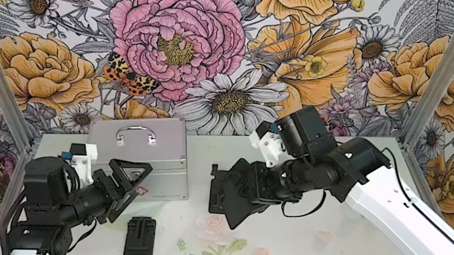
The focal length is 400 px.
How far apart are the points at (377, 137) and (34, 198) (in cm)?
107.0
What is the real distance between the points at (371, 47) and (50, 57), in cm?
83.5
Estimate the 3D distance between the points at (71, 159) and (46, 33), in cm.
45.8
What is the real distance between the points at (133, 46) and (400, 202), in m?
0.771
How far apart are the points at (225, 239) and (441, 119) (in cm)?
69.6
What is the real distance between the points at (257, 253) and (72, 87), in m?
0.684
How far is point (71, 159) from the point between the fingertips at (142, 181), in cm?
13.8
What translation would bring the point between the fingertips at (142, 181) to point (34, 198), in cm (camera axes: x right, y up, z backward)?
-13.6, -2.3, 17.5
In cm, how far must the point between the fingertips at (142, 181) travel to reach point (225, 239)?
33.7
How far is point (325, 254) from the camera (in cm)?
99.9
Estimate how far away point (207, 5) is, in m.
0.957
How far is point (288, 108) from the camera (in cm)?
119.5
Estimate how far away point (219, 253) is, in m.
0.992
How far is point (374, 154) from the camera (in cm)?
54.4
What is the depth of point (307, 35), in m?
1.013
